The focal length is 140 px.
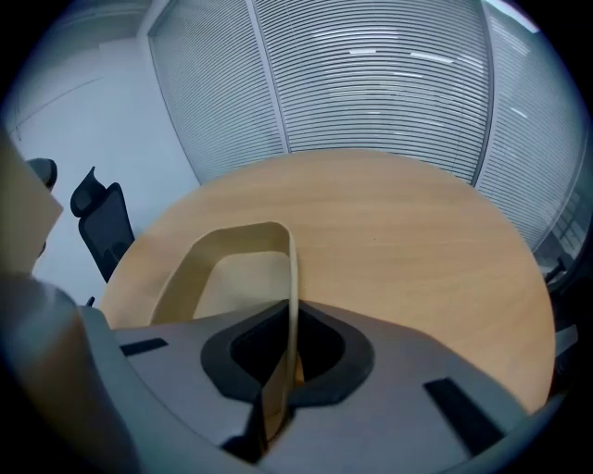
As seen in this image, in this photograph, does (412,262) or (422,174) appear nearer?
(412,262)

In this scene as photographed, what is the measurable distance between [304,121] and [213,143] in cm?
75.1

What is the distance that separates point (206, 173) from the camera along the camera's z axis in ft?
3.780

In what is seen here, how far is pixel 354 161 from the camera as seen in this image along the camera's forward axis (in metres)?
0.397

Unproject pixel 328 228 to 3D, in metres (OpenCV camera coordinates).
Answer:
(0.045, -0.009, 0.196)

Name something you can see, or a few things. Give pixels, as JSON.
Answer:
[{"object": "container", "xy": [246, 278]}]

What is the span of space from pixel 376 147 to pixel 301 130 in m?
0.398

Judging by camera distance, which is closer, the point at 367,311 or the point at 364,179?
the point at 367,311

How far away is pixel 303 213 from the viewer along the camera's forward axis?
0.766 feet

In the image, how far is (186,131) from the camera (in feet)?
2.841

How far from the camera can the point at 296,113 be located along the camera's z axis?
591 millimetres

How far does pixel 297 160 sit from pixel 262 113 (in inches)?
18.29

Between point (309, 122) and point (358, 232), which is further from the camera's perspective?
point (309, 122)

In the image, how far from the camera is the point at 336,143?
0.641 metres

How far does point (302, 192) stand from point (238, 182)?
0.274 meters

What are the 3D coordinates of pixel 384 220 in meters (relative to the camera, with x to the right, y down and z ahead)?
(0.128, -0.020, 0.186)

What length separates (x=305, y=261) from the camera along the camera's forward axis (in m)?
0.161

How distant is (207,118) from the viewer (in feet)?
2.421
